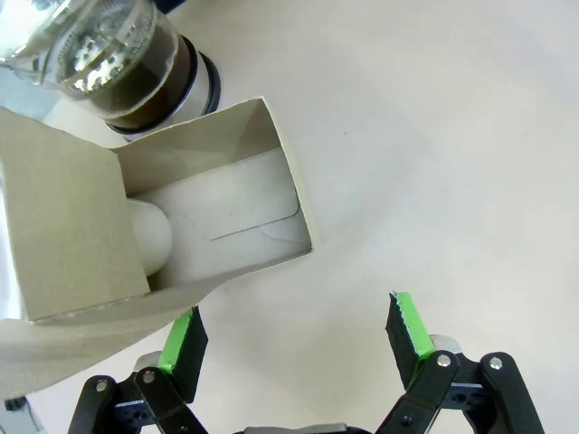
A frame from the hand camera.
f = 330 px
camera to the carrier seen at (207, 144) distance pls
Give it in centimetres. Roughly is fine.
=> It's roughly 21 centimetres from the lens.
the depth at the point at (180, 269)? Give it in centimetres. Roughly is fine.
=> It's 26 centimetres away.
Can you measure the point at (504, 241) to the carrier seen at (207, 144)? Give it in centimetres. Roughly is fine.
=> Close to 23 centimetres.
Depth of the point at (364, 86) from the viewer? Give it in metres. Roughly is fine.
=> Roughly 0.24 metres.
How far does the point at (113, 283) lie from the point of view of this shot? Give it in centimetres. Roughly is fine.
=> Approximately 13 centimetres.
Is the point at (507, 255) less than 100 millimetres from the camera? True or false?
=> False
